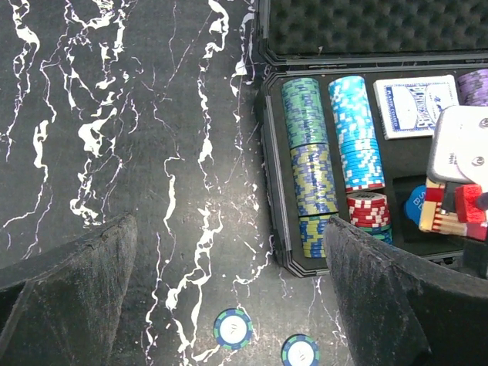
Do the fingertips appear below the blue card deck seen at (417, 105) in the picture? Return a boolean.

True.

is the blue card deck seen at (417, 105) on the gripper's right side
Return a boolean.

True

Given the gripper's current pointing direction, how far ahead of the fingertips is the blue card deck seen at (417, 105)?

206 millimeters.

